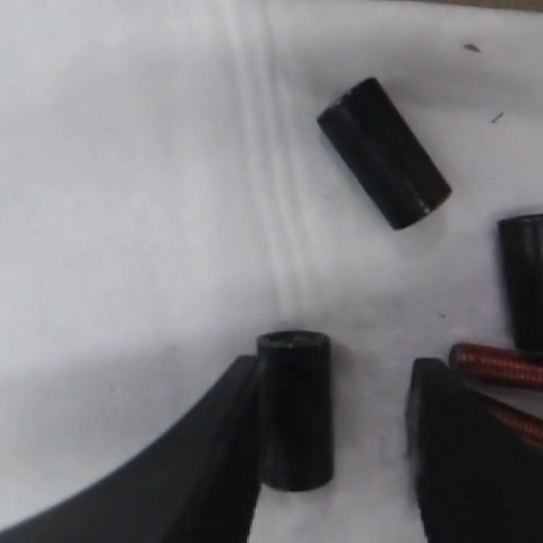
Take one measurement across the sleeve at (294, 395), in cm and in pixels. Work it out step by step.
Physical span ~ 3.7 cm
Edge pixels: (293, 330), (297, 491)
Apparent span = sqrt((297 - 293)**2 + (491 - 330)**2) = 161 px
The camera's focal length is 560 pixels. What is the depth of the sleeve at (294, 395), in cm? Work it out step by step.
Depth = focal length * physical span / apparent span = 560 * 3.7 / 161 = 12.9 cm
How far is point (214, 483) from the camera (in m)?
0.079
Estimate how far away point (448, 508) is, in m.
0.092
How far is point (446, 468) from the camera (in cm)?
9.3
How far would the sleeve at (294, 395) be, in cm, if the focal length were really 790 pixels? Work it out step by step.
Depth = focal length * physical span / apparent span = 790 * 3.7 / 161 = 18.2 cm
